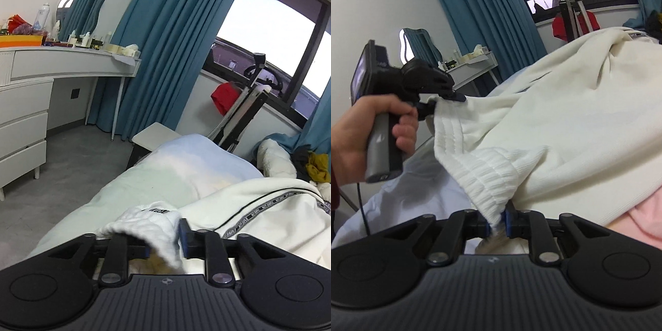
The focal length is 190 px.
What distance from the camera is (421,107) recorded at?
304mm

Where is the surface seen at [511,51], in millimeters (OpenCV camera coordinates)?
(150, -1108, 1605)

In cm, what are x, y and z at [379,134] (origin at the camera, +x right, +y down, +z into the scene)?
(-15.2, -3.9, 20.9)

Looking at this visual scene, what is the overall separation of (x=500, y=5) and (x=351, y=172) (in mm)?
1868

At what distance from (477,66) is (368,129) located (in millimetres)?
1598

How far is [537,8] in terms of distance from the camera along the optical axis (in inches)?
52.22

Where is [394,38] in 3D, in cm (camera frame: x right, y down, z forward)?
(-94.2, -115.2, 125.8)

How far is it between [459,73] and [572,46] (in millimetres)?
1247

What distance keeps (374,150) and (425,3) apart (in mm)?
2239

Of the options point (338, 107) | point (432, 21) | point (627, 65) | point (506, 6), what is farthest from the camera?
point (432, 21)

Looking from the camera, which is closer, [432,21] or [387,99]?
[387,99]

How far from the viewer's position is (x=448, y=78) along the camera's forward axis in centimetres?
29.5

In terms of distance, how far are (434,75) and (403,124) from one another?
97mm

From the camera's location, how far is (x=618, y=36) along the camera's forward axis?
10.03 inches

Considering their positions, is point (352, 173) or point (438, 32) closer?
point (352, 173)

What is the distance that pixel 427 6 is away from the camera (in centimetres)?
144.0

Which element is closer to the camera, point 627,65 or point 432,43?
point 627,65

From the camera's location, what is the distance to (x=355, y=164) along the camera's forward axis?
7.77 inches

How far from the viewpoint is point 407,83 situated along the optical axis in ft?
0.806

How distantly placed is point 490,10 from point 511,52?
500 millimetres

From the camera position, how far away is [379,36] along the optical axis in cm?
113.5

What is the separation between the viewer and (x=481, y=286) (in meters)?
0.047

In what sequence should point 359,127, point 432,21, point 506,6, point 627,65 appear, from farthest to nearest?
1. point 432,21
2. point 506,6
3. point 627,65
4. point 359,127
